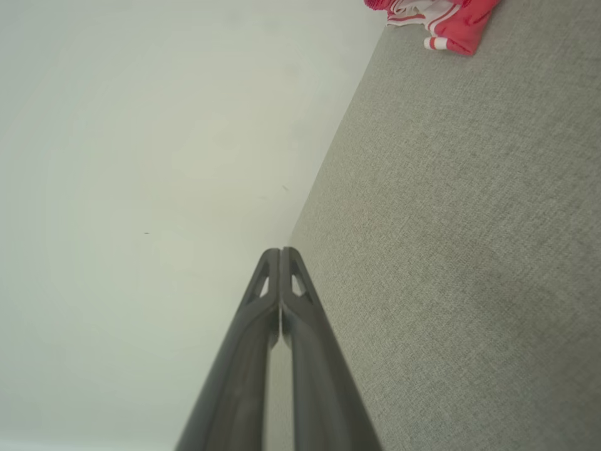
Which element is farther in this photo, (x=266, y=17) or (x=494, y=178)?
(x=266, y=17)

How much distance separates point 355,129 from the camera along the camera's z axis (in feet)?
1.288

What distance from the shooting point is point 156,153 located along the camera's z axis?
550mm

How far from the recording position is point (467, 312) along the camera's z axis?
15.9 centimetres

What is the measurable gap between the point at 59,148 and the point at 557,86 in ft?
2.065

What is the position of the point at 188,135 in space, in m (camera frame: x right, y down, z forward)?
(-0.199, -0.160, 0.553)

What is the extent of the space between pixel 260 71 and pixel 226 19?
0.088 metres

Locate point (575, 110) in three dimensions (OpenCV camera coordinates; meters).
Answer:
(0.126, -0.053, 0.142)

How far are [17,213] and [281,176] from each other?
1.565 ft

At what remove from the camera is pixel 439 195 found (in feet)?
0.670

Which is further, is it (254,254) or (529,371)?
(254,254)

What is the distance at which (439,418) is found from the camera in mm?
154

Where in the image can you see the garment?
(442, 19)

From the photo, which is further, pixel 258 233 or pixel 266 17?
pixel 258 233

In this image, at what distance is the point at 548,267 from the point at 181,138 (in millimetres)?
555

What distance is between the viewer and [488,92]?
194mm

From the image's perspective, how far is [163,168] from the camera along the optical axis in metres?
0.563

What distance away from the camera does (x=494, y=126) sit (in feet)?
0.594
